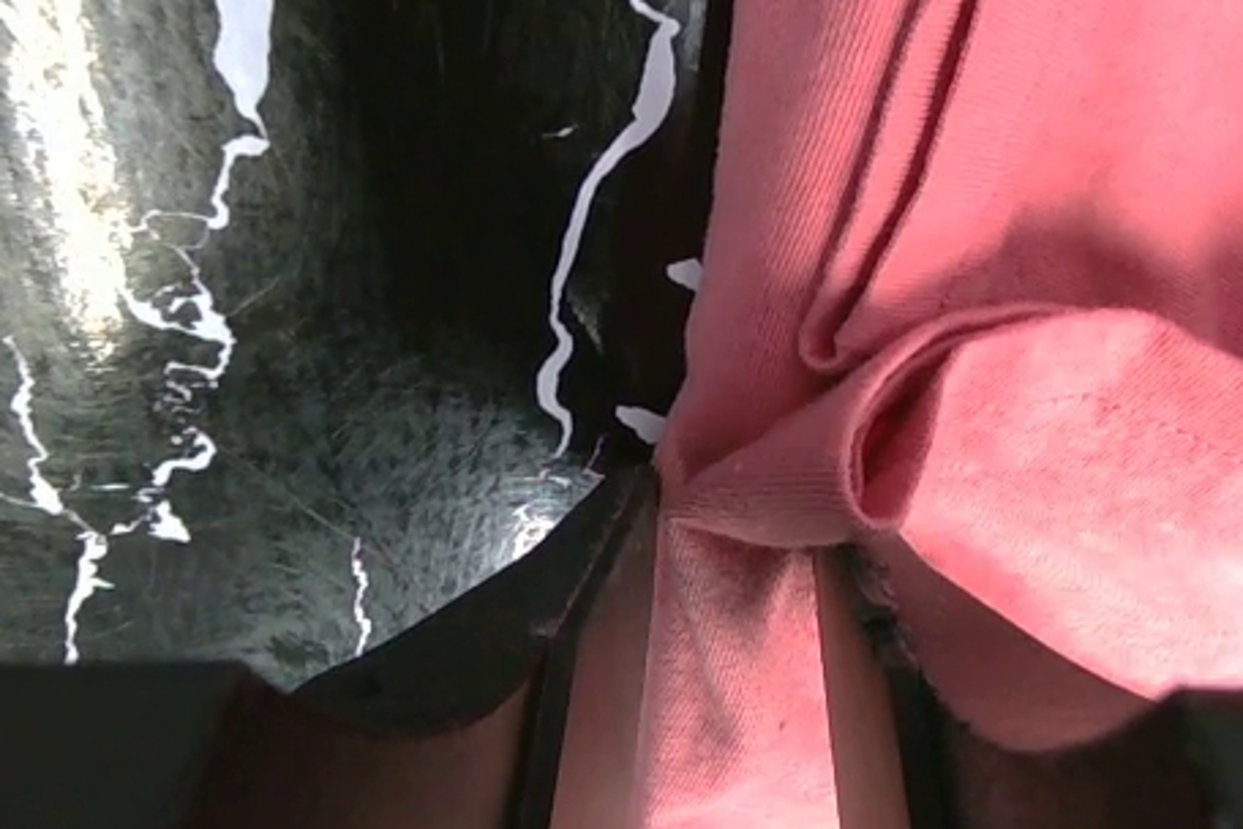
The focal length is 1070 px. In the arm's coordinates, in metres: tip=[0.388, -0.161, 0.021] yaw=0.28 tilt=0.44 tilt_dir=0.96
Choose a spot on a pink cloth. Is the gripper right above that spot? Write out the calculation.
Pink cloth: at (1162, 249)
Going straight down, the gripper lands at: (731, 494)
Offset right in the image ≈ 0.062 m
Offset up in the image ≈ 0.030 m
Image right, in the arm's axes = (cos(yaw), sin(yaw)) = (cos(0.28), sin(0.28)) = (0.961, 0.276)
Image up, in the arm's axes = (-sin(yaw), cos(yaw)) = (-0.276, 0.961)
Move = offset right × image right + offset up × image up = 0.062 × (0.961, 0.276) + 0.030 × (-0.276, 0.961) = (0.051, 0.046) m
Goal = tip + move = (0.388, -0.161) + (0.051, 0.046) = (0.439, -0.115) m
Length of the move = √(0.051² + 0.046²) = 0.069 m
Lined up (within 0.02 m)? 0.069 ≥ 0.02, so no
